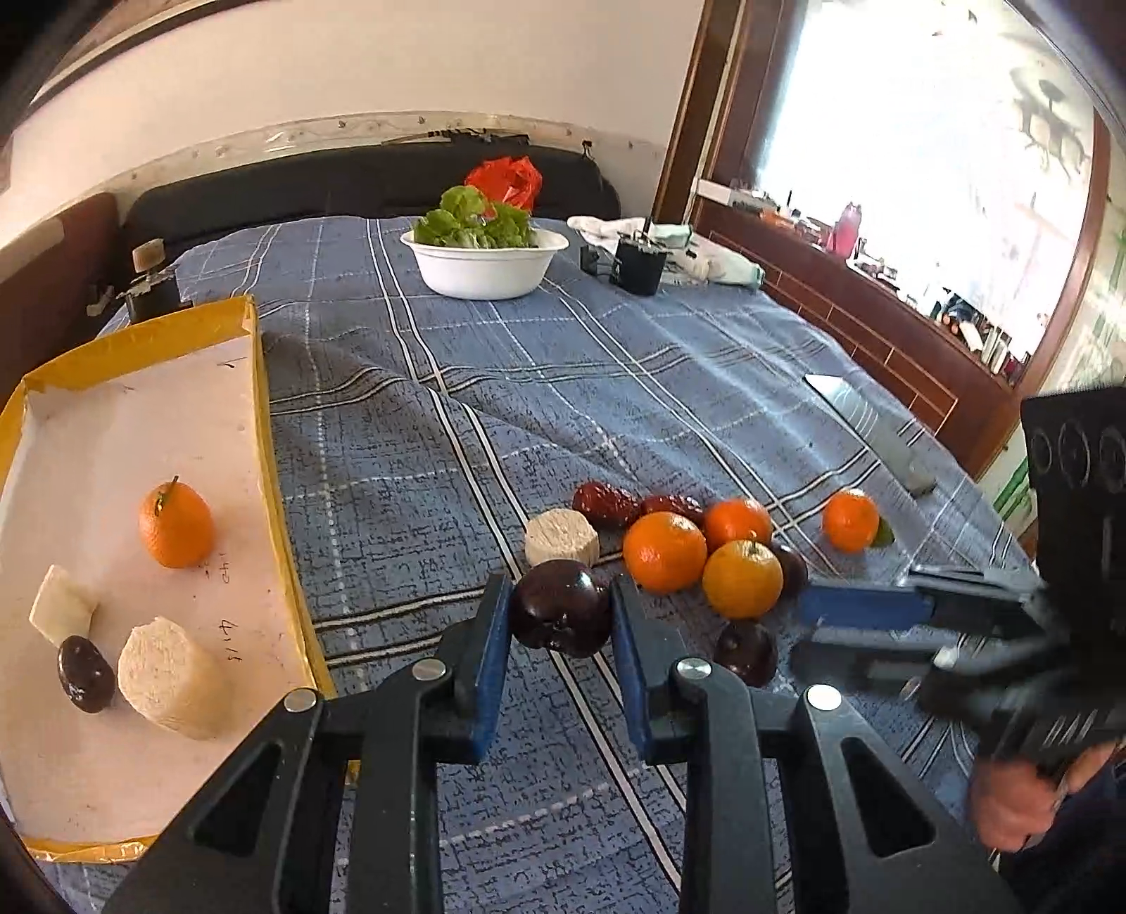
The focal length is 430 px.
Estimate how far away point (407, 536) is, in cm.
17.7
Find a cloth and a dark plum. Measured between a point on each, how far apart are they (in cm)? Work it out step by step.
Cloth: pixel (493, 422), depth ≈ 22.6 cm
Dark plum: pixel (561, 617), depth ≈ 10.5 cm
Gap in the image plane ≈ 7.2 cm
Depth gap = 22.6 - 10.5 = 12.1 cm
Straight-line distance = sqrt(gap in the image plane^2 + depth gap^2) = sqrt(7.2^2 + 12.1^2) = 14.1 cm
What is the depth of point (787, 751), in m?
0.062
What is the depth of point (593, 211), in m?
1.384
